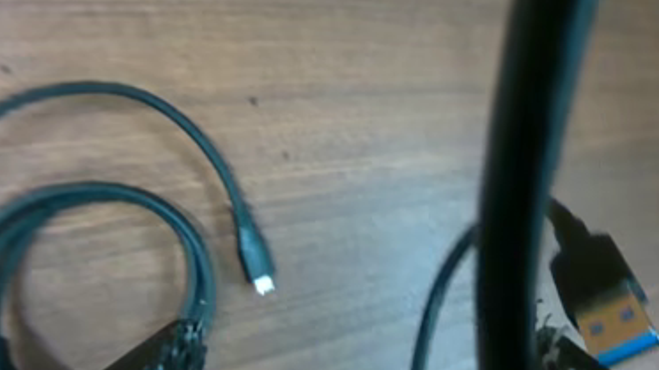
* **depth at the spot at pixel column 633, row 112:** 461 mm.
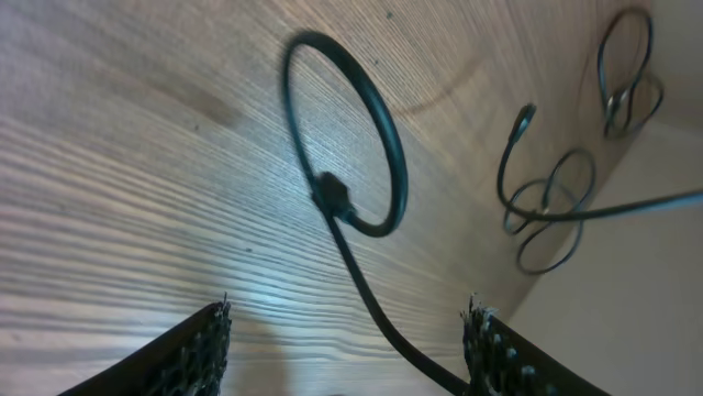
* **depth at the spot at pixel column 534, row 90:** 432 mm.
